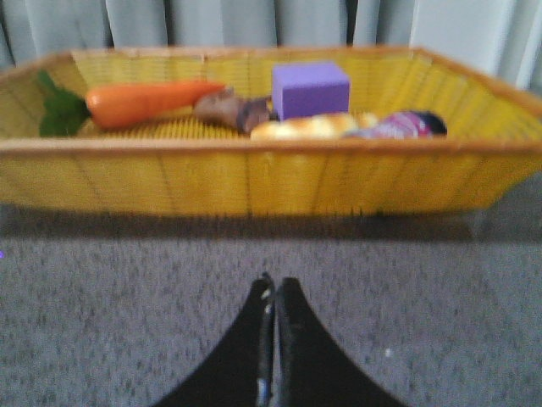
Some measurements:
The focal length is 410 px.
Is the spot at pixel 79,243 nearer the camera than the spot at pixel 190,303 is?
A) No
B) Yes
A)
the camera and the spot at pixel 492,147 more than 40 cm apart?
A) No
B) Yes
A)
What's the distance from my viewpoint to the spot at pixel 421,381?
A) 17.0 cm
B) 5.5 cm
C) 9.6 cm
A)
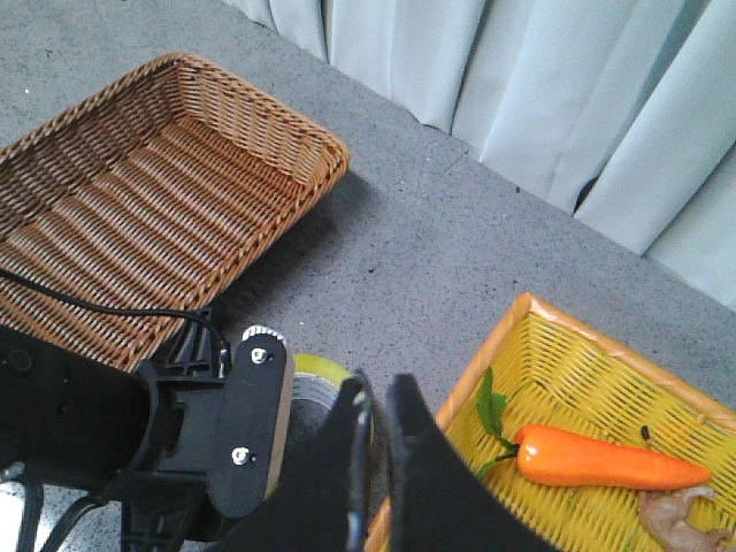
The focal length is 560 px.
Is the spot at pixel 537,87 nearer the camera than the spot at pixel 583,209 is?
A) No
B) Yes
B)
the camera and the spot at pixel 265,125 more than 30 cm apart?
A) No
B) Yes
B)
What's the distance from my viewpoint to the spot at pixel 200,36?
A) 119.2 cm
B) 203.6 cm
C) 40.8 cm
D) 69.7 cm
D)
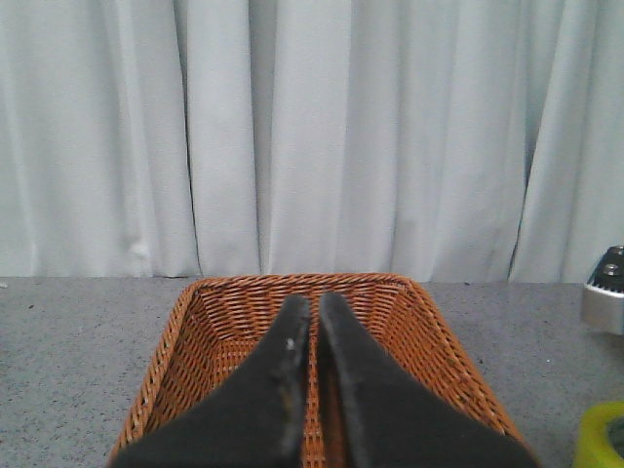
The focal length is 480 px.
Is the spot at pixel 367,321 nearer the camera than the spot at pixel 365,185 is?
A) Yes
B) No
A)
the camera and the spot at pixel 554,81 more than 30 cm apart?
A) No
B) Yes
B)
What's the distance from my viewpoint to the spot at pixel 170,148?
A) 39.0 cm
B) 59.5 cm
B)
